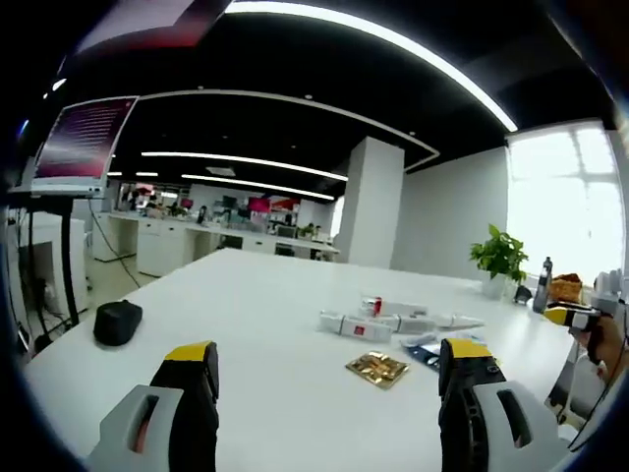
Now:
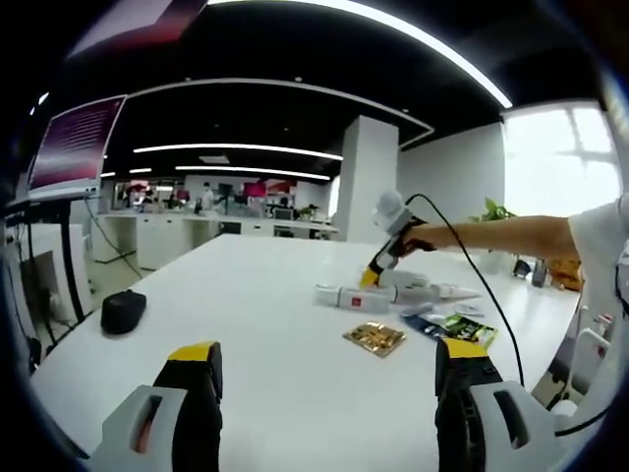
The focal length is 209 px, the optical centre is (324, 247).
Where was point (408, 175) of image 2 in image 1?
[412, 199]
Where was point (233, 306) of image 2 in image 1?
[232, 327]
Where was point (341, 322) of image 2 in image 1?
[343, 351]
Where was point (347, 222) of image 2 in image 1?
[349, 244]
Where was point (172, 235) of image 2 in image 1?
[173, 243]
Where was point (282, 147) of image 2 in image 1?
[288, 164]
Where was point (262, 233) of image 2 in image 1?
[264, 250]
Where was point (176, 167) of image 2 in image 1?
[182, 175]
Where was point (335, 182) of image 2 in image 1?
[339, 202]
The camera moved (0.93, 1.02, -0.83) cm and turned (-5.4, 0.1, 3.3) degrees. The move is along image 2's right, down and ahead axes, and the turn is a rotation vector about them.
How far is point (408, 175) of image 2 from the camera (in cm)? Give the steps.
Same point in image 1: (412, 199)
Lens distortion: too large to triangulate
Depth by eye ≈ 380.1 cm
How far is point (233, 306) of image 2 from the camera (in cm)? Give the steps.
Same point in image 1: (232, 327)
Lens distortion: too large to triangulate
Depth by eye ≈ 29.1 cm
